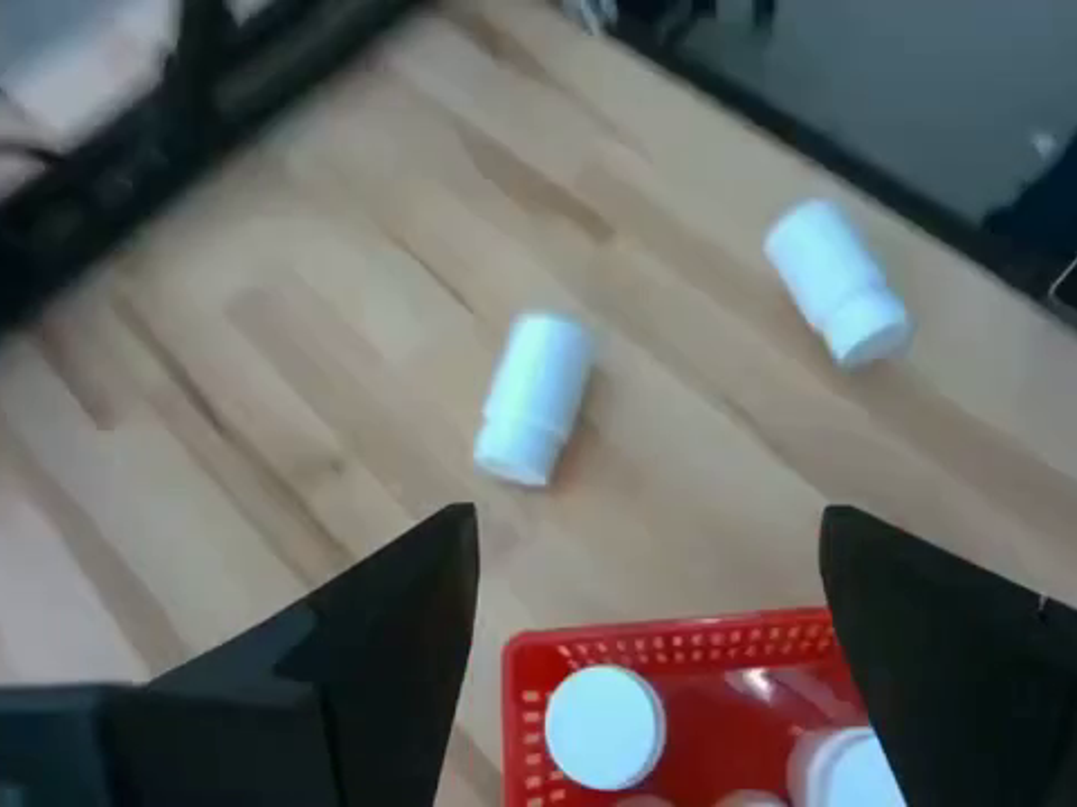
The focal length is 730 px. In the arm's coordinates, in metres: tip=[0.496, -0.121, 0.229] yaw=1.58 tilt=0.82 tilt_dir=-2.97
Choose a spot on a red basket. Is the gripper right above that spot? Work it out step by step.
Red basket: pixel (678, 648)
Where the gripper would land: (700, 683)
Offset right in the picture ≈ -0.007 m
Offset up in the picture ≈ 0.009 m
Picture right, in the arm's axes = (cos(yaw), sin(yaw)) = (cos(1.58), sin(1.58)) = (-0.009, 1.000)
Picture up, in the arm's axes = (-sin(yaw), cos(yaw)) = (-1.000, -0.009)
Move = offset right × picture right + offset up × picture up = -0.007 × (-0.009, 1.000) + 0.009 × (-1.000, -0.009) = (-0.009, -0.007) m
Target = tip + move = (0.496, -0.121) + (-0.009, -0.007) = (0.487, -0.128) m
Distance to move = √((-0.009)² + (-0.007)²) = 0.011 m
Lined up (within 0.02 m)? 0.011 < 0.02, so yes
